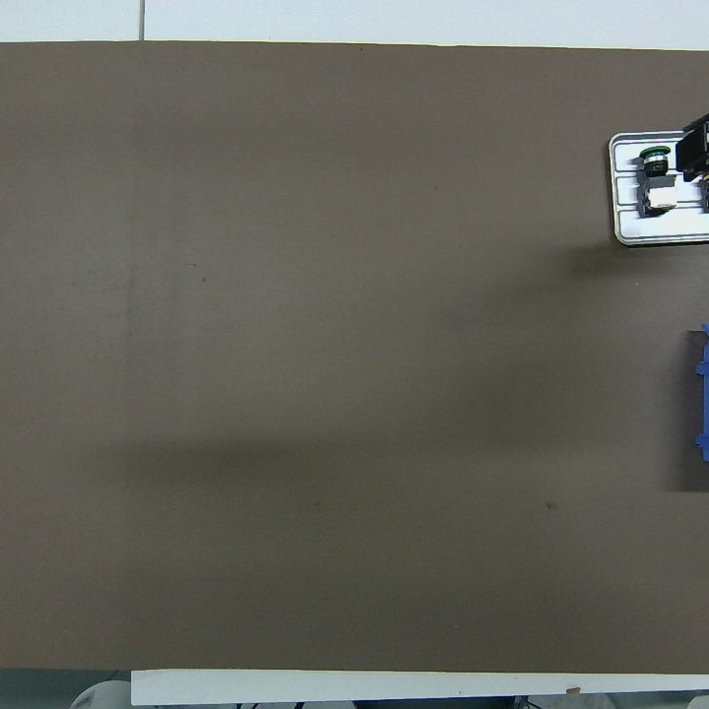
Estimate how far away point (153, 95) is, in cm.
87.8
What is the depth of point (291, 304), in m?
0.855
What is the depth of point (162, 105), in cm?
87.7
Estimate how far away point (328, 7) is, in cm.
89.1
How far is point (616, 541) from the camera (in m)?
0.838
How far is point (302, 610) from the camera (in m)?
0.820
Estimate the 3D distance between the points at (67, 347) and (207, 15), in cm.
46.9
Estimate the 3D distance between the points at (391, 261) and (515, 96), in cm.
27.1
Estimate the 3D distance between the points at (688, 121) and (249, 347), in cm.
63.9
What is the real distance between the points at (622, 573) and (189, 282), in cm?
65.3
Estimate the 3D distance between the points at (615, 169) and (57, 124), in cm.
72.8
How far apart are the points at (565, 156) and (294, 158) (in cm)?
35.2
